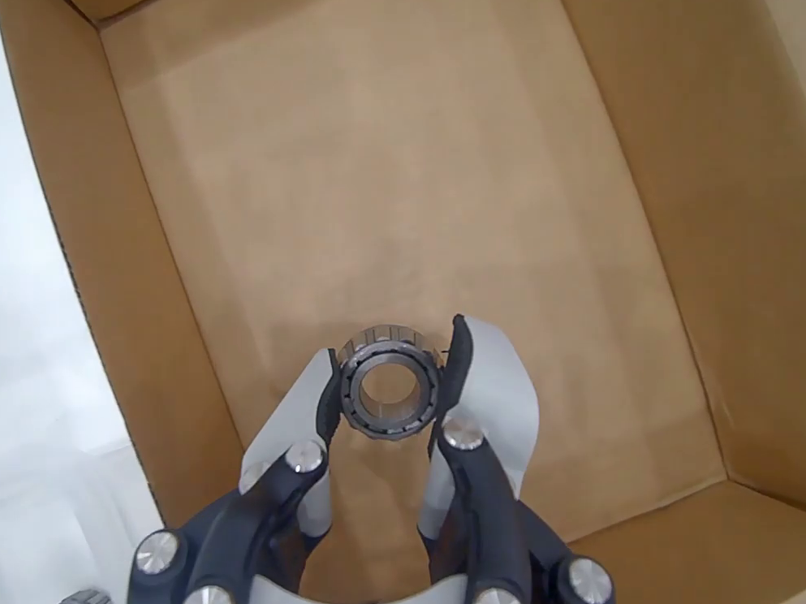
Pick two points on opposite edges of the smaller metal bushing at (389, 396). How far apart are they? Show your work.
Actual size ≈ 3.7 cm
Edge pixels: (389, 325), (389, 439)
Size in pixels = 439 - 325 = 114 px
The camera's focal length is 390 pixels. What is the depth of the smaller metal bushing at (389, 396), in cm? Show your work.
Depth = focal length × actual size / size in pixels = 390 × 3.7 / 114 = 12.7 cm
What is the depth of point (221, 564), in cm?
6.4
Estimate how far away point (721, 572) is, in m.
0.121
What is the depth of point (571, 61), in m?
0.153
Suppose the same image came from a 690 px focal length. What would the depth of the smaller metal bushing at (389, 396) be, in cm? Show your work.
Depth = focal length × actual size / size in pixels = 690 × 3.7 / 114 = 22.4 cm
